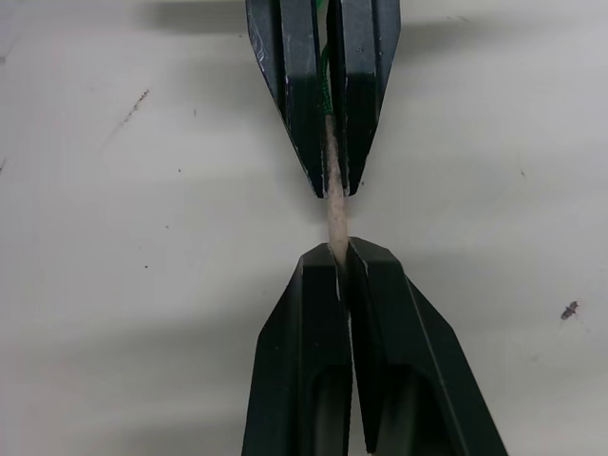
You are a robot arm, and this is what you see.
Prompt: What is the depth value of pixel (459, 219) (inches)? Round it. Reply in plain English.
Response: Pixel (459, 219) is at a depth of 5 inches.

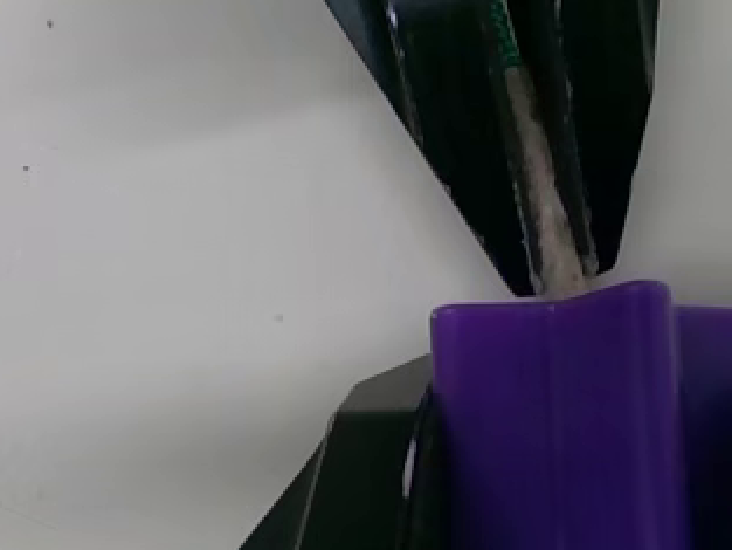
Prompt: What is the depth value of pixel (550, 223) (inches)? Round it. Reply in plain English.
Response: Pixel (550, 223) is at a depth of 4 inches.

